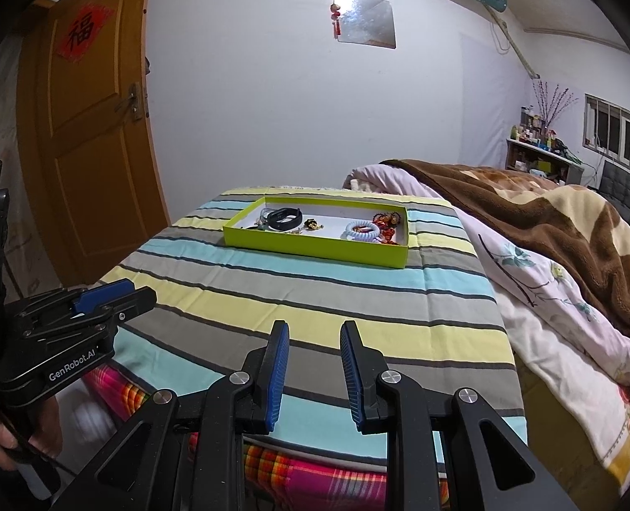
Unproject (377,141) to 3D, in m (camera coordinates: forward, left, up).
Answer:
(1.494, -0.399, 0.735)

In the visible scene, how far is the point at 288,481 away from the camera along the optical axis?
4.75 inches

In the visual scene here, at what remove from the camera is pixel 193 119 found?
3.857 ft

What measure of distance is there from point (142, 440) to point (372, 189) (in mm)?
856

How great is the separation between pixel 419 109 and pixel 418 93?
0.12 m

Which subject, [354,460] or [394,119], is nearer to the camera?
[354,460]

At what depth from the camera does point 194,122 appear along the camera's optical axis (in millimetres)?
1184

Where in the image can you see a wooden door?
[93,143]

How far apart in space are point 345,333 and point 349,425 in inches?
4.03

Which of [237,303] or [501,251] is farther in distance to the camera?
[501,251]

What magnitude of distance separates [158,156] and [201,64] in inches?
23.33

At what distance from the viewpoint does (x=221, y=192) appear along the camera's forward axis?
1.44 m

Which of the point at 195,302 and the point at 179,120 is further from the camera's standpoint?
the point at 179,120

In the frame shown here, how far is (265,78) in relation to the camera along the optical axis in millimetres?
1157

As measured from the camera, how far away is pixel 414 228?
431 millimetres

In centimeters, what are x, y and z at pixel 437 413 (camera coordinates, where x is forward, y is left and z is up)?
(6.2, -3.8, -4.9)

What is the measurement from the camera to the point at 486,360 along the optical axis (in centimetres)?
18.9

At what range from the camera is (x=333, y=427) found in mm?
157

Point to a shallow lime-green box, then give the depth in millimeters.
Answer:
(314,247), 350 millimeters

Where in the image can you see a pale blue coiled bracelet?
(361, 231)

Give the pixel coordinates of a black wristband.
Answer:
(285, 218)
